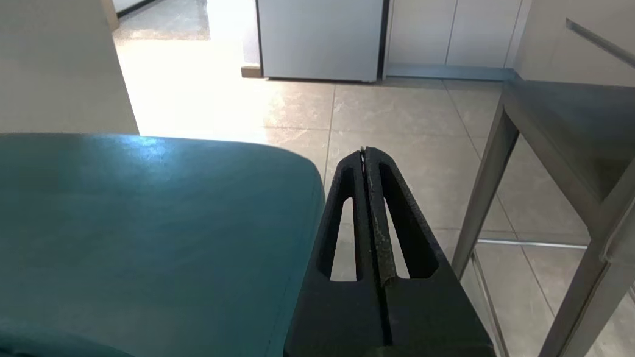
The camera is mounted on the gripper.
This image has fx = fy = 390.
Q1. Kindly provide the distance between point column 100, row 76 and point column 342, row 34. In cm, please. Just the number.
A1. 153

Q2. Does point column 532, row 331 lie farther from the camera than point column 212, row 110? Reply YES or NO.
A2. NO

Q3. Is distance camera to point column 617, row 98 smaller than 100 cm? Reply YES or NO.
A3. YES

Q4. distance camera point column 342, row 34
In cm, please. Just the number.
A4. 211

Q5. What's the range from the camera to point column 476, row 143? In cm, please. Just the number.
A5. 167

